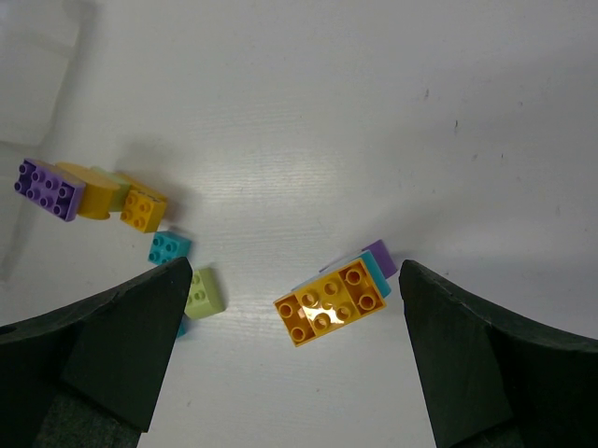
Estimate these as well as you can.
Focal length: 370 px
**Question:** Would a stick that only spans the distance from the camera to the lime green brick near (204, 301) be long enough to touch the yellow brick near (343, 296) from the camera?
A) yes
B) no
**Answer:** A) yes

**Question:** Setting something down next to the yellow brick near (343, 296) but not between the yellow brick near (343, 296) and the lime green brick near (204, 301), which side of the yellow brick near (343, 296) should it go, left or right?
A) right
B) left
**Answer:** A) right

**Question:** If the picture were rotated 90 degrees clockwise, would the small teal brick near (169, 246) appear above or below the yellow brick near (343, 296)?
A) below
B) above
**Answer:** B) above

